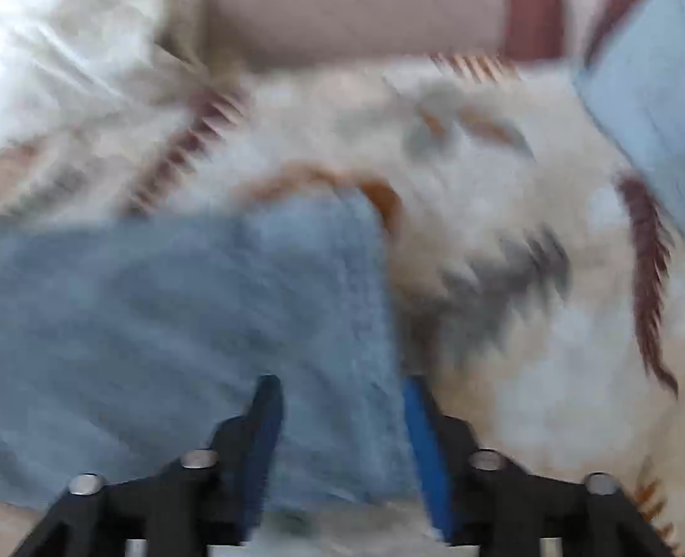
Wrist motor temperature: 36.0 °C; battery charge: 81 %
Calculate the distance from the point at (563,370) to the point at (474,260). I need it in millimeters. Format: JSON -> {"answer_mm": 90}
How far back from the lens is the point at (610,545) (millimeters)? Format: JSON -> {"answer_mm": 46}
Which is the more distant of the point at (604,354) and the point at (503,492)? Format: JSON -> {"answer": "point at (604,354)"}
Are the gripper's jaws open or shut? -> The gripper's jaws are open, with a gap between them.
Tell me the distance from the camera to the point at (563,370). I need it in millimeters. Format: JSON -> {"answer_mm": 169}
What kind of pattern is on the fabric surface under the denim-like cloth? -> It has a leaf or fern pattern in brown, grey and dark red on a cream background.
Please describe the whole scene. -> A blue-grey piece of cloth that looks like denim lies on a cream fabric surface printed with leaves. Whitish fabric is at the upper left, another light blue piece is at the upper right, and a pinkish area runs along the top. Two dark gripper jaws reach in from the bottom, and the image is somewhat blurry.
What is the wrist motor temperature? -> The wrist motor temperature is 36.0 °C.
